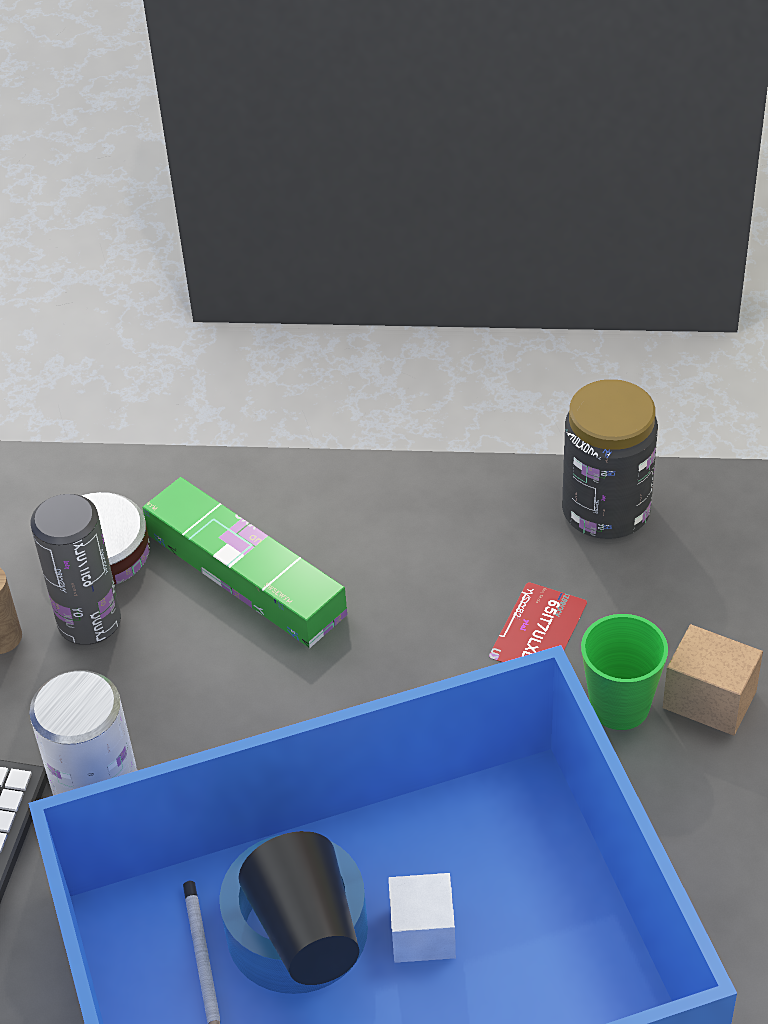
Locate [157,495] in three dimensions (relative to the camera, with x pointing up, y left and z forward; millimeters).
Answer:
(14, 193, 1683)

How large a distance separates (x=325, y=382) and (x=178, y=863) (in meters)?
1.676

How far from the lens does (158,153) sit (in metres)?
3.491

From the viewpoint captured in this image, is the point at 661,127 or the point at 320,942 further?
the point at 661,127

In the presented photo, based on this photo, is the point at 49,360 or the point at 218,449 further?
the point at 49,360

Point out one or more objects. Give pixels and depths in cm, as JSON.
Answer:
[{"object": "box", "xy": [246, 562], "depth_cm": 162.9}, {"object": "block", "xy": [422, 917], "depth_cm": 139.0}]

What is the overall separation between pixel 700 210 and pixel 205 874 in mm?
1743

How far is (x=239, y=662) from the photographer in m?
1.607

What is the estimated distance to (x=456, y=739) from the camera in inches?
58.34

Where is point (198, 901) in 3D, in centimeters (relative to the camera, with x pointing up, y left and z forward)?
(-28.6, 13.6, 145.1)

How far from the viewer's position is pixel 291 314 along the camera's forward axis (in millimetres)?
3160

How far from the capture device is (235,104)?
2859mm

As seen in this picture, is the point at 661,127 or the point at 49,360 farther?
the point at 49,360

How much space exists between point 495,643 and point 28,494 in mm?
443

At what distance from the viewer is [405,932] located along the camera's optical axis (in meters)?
1.386

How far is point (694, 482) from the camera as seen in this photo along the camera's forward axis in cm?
171.7

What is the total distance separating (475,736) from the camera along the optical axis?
1.487m

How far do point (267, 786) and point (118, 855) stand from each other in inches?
4.74
